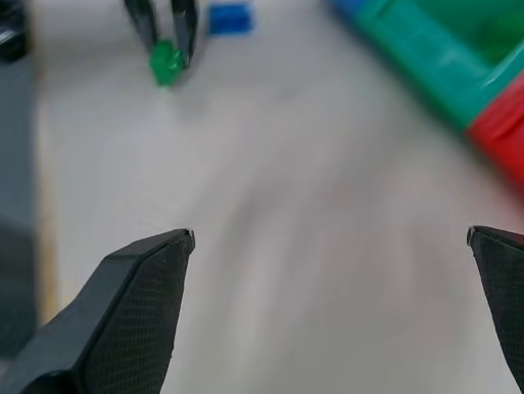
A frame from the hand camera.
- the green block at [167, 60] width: 22 millimeters
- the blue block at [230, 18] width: 31 millimeters
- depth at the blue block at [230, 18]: 283 millimeters
